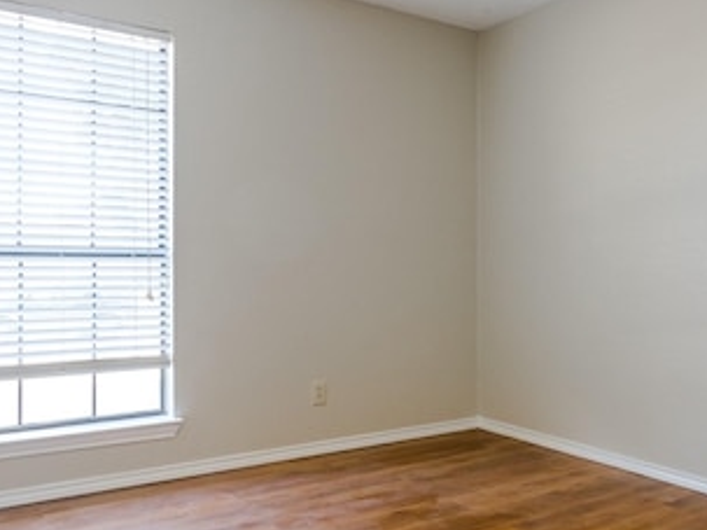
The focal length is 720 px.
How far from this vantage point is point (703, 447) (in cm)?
306

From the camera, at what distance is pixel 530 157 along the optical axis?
4.13 metres

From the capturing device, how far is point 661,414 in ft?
10.7

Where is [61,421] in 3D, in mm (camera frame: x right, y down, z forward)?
(-1273, 703, 3492)

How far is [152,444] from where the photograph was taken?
11.8 feet

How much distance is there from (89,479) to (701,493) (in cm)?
275

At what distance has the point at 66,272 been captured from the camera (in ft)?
11.3

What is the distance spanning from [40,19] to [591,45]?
103 inches

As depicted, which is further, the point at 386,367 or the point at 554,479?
the point at 386,367

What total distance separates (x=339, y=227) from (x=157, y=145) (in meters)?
1.02

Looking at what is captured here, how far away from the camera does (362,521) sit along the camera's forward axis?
291 centimetres

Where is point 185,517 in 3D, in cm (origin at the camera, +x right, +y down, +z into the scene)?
(-66, 102, 307)

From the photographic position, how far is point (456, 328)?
4471 millimetres

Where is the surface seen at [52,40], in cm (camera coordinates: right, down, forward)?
(-128, -98, 343)

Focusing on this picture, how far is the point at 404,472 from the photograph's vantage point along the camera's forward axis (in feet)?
11.7

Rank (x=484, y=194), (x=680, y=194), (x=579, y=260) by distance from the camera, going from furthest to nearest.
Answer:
(x=484, y=194), (x=579, y=260), (x=680, y=194)

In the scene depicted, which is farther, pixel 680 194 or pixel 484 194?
pixel 484 194

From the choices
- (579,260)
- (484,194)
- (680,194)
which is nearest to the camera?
(680,194)

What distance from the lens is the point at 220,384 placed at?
376 centimetres

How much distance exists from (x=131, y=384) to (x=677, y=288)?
8.66ft

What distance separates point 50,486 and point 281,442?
3.49 feet

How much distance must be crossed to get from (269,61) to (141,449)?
6.64 feet

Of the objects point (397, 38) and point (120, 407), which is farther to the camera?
point (397, 38)
